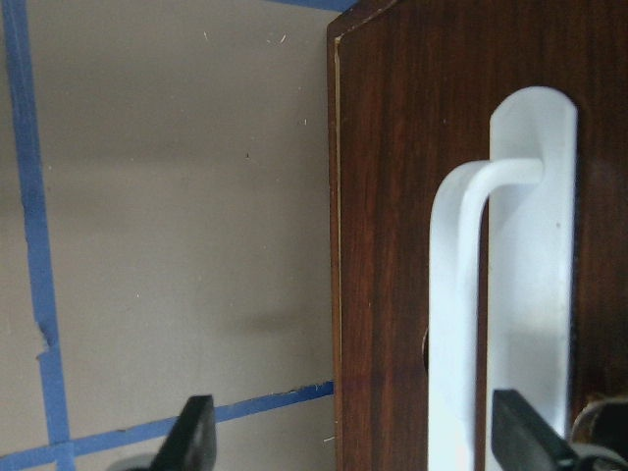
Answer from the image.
Length of the straight line joining the spot at (270, 73) and the spot at (268, 256) in inches?
4.2 in

Less than 5 in between the lens and the spot at (135, 304)?
no

What's the depth of the spot at (79, 224) in this frame in inches?
9.0 in

distance from camera to the spot at (166, 70) in inches?
9.4 in

